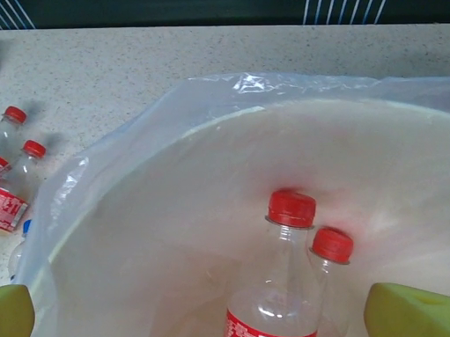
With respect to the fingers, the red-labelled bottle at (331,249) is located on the right.
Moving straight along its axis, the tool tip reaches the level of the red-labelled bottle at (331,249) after 136 mm.
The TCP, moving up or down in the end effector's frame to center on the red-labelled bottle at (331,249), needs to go 90 mm down.
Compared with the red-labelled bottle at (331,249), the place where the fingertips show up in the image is lower.
